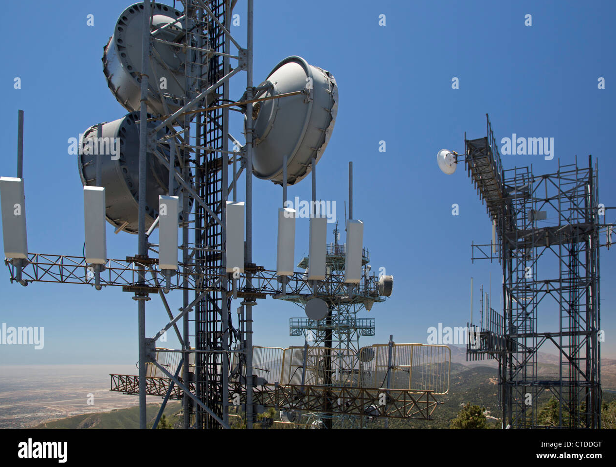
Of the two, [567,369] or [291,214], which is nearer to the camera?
[291,214]

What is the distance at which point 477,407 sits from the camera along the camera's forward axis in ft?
138

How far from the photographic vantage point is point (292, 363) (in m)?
23.0

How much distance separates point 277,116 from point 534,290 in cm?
1521

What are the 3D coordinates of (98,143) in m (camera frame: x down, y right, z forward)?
(-2.88, -6.68, 17.69)

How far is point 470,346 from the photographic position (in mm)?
27576

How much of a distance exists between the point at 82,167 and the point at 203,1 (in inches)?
305

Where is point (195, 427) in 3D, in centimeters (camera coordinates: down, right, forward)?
(682, -394, 1951)

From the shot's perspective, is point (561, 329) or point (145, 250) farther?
point (561, 329)

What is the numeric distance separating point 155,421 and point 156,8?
15.8 metres

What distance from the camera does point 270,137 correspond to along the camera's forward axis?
2062 cm

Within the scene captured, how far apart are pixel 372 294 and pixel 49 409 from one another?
4881 cm

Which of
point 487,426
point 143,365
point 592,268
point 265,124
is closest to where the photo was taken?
point 143,365

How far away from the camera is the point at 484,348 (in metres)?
27.6

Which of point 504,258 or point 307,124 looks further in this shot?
point 504,258

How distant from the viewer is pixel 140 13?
21.9 m

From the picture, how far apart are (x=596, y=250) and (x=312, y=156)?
1487 cm

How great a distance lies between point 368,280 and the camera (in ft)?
127

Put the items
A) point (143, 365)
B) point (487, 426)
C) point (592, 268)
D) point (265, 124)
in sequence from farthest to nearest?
point (487, 426) > point (592, 268) > point (265, 124) > point (143, 365)

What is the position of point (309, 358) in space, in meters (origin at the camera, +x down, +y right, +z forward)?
(7.31, 0.07, 32.33)

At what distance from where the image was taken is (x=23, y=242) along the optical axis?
15473mm

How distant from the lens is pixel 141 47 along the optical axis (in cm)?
2132
